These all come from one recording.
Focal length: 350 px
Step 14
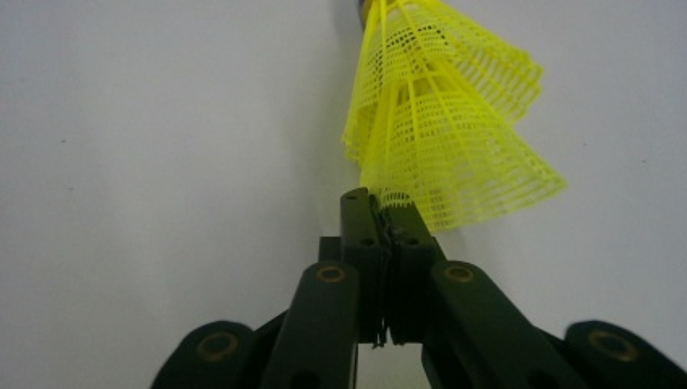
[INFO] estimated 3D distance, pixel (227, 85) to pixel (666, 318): 222 mm
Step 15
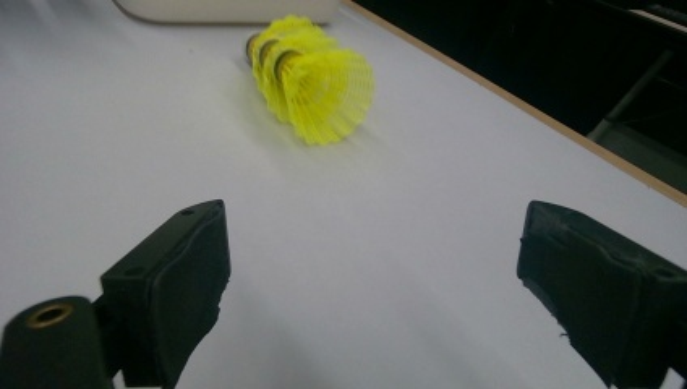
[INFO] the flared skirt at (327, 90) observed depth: 246 mm
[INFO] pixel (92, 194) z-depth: 166 mm
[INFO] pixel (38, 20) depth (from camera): 267 mm
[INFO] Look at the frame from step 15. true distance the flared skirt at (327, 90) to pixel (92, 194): 154 mm
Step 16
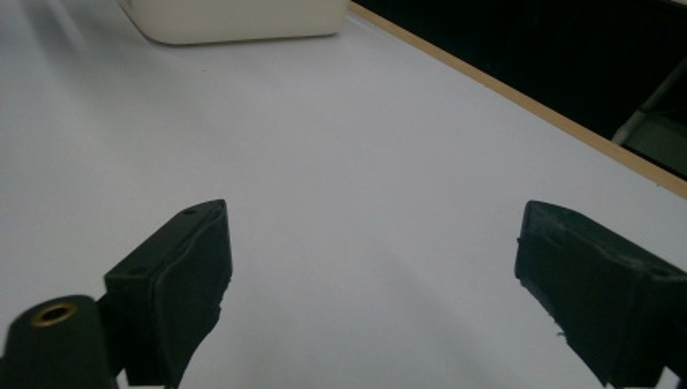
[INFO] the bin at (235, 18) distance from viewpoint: 358 mm
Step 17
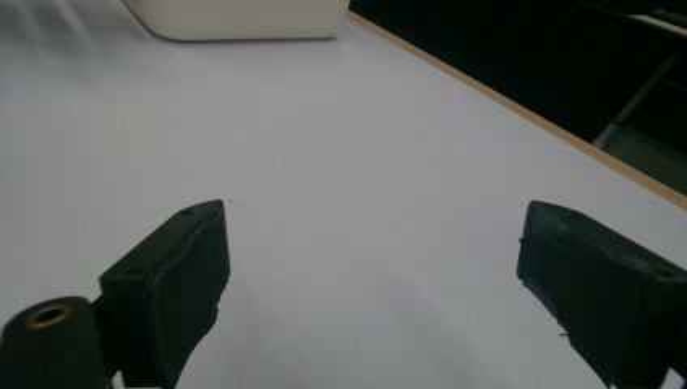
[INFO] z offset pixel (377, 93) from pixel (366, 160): 100 mm
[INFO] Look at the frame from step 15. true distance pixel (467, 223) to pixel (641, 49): 1503 mm
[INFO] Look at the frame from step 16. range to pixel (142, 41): 341 mm
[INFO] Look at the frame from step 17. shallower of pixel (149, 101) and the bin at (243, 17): pixel (149, 101)
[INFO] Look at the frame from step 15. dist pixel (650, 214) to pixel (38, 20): 511 mm
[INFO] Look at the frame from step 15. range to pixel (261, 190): 198 mm
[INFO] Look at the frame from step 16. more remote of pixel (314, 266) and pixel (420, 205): pixel (420, 205)
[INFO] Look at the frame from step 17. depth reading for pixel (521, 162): 325 mm
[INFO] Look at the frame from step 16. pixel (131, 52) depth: 323 mm
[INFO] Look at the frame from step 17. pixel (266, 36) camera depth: 399 mm
